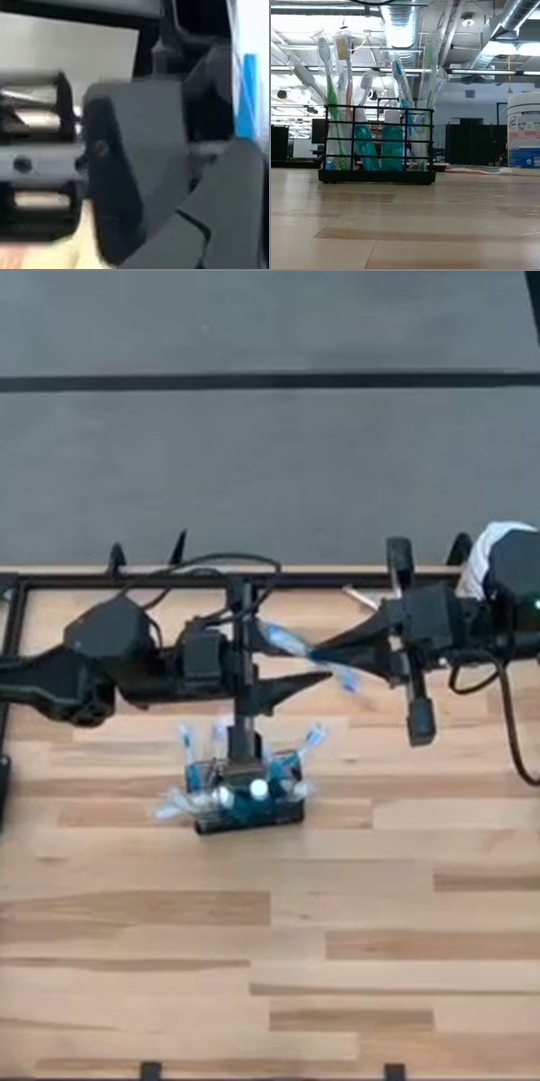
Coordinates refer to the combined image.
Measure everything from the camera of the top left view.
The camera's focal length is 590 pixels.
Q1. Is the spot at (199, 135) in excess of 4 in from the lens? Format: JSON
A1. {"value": true}

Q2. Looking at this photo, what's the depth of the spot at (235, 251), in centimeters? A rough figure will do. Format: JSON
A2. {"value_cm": 7}

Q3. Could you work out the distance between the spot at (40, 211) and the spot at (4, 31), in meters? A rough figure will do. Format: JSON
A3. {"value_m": 2.62}

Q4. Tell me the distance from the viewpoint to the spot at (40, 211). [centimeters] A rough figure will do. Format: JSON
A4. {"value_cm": 21}

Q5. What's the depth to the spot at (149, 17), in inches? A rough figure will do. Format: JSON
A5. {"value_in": 40}

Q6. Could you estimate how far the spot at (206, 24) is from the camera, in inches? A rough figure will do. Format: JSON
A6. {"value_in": 8}

